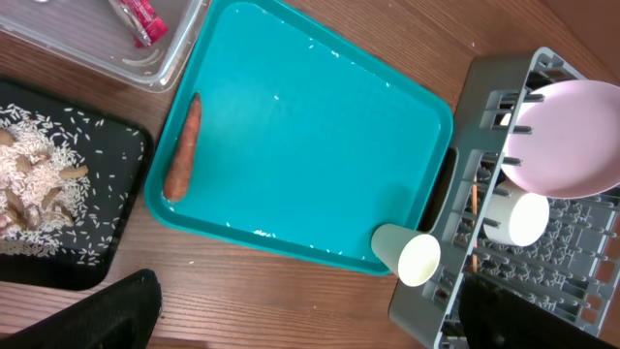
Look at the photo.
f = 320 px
**Distance from the jaw tips to the teal tray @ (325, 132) along the approach axis? Tell me briefly.**
35.7 cm forward.

**Which way must you shift to be aligned with the teal tray: left or right? Tell me briefly.**
Pretty sure it's right.

